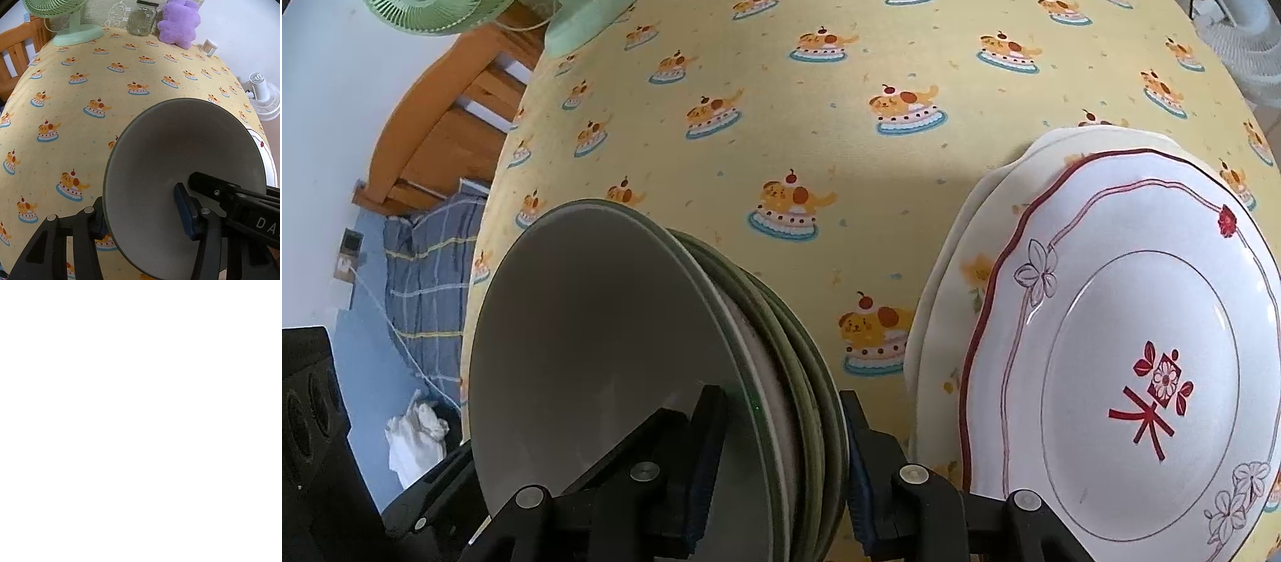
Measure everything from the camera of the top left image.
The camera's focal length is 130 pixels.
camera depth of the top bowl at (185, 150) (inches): 4.5
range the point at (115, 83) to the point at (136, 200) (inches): 7.9
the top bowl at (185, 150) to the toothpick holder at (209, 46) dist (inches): 20.3
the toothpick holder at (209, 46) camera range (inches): 14.6
